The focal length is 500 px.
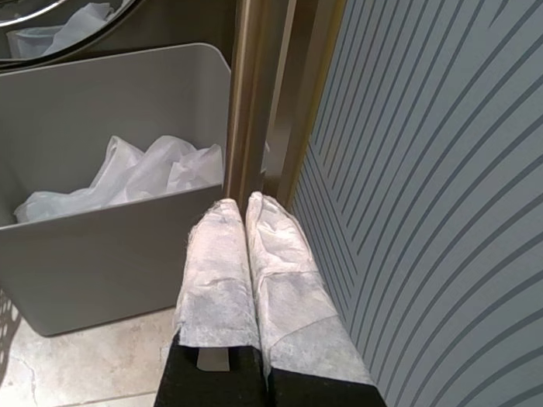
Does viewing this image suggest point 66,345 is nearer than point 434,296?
No

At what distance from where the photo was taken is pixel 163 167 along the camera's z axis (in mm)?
758

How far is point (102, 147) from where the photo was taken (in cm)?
77.0

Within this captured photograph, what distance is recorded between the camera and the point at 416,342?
28.0 cm

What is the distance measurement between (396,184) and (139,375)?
0.552 metres

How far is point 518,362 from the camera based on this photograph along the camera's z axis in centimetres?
20.5

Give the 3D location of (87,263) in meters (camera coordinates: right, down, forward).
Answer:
(-0.225, 0.072, 0.585)

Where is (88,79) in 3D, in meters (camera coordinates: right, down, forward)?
(-0.255, -0.174, 0.680)

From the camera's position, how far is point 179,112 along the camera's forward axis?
777 millimetres

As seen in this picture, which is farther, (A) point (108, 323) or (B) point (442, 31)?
(A) point (108, 323)

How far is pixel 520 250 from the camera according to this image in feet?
0.655

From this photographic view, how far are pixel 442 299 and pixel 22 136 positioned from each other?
0.649 metres

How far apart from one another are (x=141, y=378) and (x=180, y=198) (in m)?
0.312

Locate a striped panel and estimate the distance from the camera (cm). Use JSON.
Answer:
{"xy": [479, 225], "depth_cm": 22.2}

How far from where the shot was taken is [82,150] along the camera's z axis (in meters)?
0.760

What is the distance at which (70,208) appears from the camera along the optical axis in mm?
757

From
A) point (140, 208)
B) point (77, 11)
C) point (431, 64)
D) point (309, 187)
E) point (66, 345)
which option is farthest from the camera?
point (66, 345)

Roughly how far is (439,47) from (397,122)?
0.049 metres
